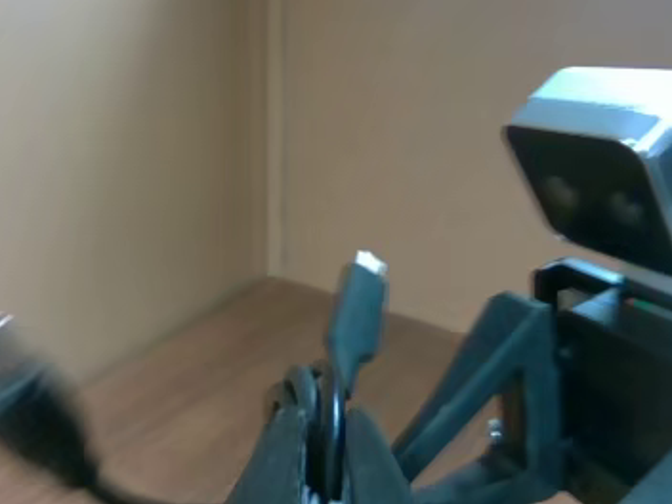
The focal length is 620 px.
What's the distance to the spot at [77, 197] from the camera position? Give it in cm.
It's 70 cm away.
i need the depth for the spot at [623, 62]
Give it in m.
Maybe 0.69 m.
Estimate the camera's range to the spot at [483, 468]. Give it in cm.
Somewhere near 19 cm.
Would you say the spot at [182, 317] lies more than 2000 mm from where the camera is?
No
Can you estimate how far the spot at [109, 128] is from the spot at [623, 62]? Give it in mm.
About 596 mm.
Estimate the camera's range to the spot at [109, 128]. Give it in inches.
It's about 28 in away.
